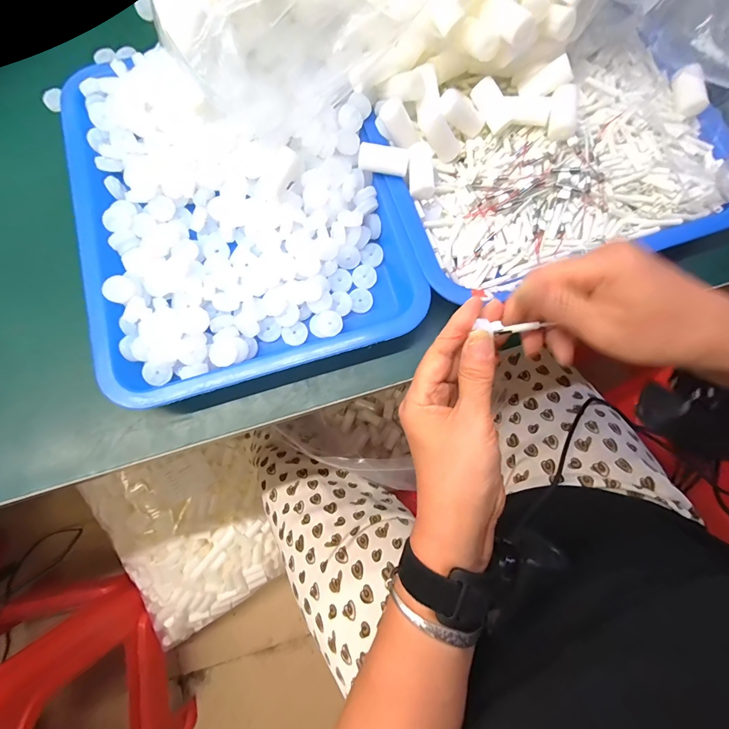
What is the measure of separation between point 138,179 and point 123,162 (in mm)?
22

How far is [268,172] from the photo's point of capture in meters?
0.318

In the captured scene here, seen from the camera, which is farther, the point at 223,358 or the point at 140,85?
the point at 140,85

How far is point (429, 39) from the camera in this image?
28.5 cm

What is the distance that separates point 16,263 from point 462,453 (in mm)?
520

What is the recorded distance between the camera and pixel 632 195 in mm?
309

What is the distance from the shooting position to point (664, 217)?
0.993 ft

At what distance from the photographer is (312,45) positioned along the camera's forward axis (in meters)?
0.288

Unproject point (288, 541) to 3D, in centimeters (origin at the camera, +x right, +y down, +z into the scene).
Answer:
(-10.6, 24.7, 51.8)

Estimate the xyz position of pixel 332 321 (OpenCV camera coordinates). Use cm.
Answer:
(-2.6, -3.5, 30.1)

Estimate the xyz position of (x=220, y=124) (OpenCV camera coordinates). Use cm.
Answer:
(-12.7, -21.3, 32.4)

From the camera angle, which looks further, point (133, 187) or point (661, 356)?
point (133, 187)

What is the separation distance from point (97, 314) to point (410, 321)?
0.807ft

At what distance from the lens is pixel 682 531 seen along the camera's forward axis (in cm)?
38.0

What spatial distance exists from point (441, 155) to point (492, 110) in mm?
55

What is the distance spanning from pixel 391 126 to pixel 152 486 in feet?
2.681

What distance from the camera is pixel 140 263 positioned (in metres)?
0.309

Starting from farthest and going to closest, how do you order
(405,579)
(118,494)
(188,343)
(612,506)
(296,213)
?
(118,494) → (612,506) → (296,213) → (188,343) → (405,579)

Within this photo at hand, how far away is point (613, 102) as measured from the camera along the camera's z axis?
32.1cm

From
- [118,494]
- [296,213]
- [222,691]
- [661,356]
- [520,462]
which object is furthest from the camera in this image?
[222,691]

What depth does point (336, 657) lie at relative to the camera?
16.74 inches

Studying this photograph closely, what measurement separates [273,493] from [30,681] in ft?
1.879

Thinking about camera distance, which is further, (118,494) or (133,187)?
(118,494)
